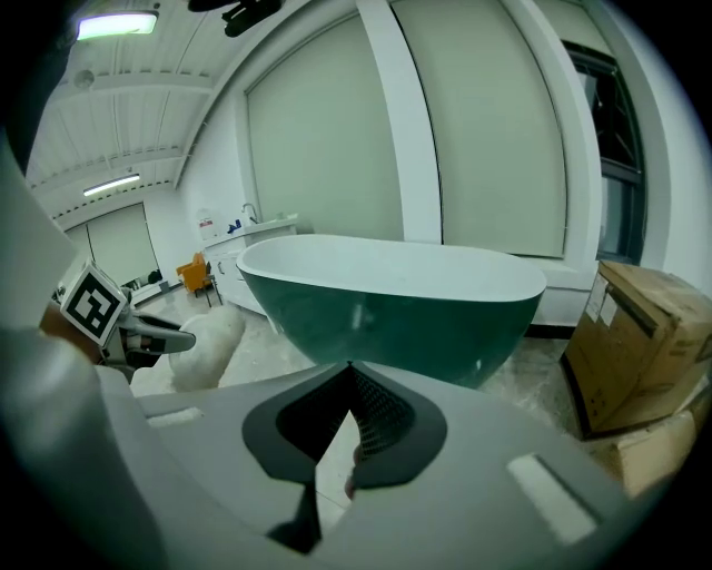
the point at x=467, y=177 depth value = 29 in
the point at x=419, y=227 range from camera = 34 in
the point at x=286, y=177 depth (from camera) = 50 in
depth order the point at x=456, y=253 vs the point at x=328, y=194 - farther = the point at x=328, y=194
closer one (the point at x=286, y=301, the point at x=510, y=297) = the point at x=510, y=297
